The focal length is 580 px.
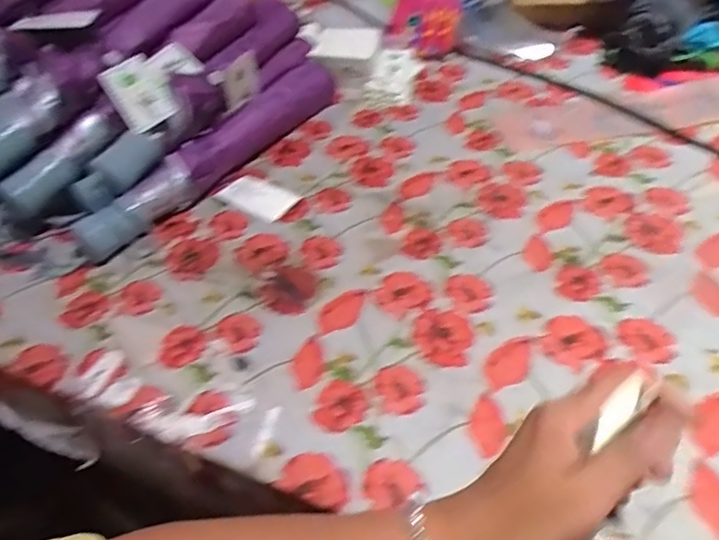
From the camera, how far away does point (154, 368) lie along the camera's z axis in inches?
16.33

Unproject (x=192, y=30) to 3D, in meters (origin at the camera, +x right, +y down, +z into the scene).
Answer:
(-0.159, -0.228, 0.551)

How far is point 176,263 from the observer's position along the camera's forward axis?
0.485m

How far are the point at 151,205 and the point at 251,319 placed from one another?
0.145 metres

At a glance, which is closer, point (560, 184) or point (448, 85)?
point (560, 184)

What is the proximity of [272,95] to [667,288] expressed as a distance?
0.417 m

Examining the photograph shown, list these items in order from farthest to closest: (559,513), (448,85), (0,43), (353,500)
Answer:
(448,85), (0,43), (353,500), (559,513)

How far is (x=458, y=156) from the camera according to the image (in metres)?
0.588

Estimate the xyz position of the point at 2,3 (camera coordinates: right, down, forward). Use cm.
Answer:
(-31.1, -23.3, 50.5)

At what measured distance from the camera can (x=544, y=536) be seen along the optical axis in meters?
0.265

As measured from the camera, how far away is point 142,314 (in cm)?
45.3

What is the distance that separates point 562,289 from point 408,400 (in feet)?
0.524

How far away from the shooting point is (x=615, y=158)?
0.574 m

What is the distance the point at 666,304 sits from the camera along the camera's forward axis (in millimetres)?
441

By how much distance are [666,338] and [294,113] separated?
0.419 metres

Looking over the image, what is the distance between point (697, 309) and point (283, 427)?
316 millimetres

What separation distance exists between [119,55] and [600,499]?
19.93 inches

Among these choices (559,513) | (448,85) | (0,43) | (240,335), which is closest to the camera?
(559,513)

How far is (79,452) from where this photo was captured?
444 mm

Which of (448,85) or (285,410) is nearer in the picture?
(285,410)

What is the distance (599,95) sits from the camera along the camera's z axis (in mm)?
651

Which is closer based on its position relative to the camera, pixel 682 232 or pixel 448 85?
pixel 682 232

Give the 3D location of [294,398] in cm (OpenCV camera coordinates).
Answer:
(-4.4, 8.8, 39.6)
